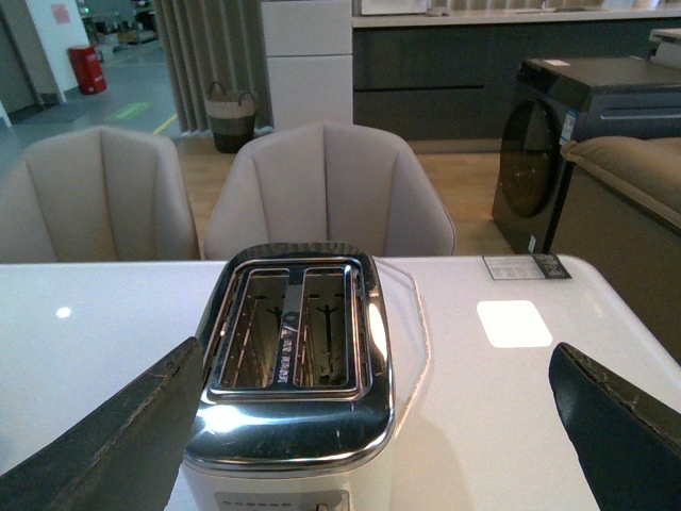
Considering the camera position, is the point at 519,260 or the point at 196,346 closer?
the point at 196,346

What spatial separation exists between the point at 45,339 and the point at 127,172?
0.442 m

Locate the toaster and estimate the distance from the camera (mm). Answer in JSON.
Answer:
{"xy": [293, 427], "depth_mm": 264}

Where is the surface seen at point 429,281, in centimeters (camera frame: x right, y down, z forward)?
(14.9, 3.6, 71.2)

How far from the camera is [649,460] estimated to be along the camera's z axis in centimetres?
7.2

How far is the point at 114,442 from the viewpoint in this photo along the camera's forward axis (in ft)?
0.219

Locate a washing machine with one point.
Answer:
[529, 160]

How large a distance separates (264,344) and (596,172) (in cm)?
142.1

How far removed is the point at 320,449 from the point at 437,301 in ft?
1.470

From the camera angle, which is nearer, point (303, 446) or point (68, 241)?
point (303, 446)

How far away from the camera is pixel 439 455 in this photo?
45.2cm

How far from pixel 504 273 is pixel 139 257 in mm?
783

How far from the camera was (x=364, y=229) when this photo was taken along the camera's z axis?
928 mm

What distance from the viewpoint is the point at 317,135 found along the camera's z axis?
0.914m

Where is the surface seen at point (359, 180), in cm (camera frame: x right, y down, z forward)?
(4.0, -17.1, 90.9)

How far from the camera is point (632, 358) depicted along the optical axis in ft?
1.862

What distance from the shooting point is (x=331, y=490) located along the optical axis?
0.260 meters

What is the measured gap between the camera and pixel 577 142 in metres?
1.592

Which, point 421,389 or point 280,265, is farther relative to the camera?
point 421,389
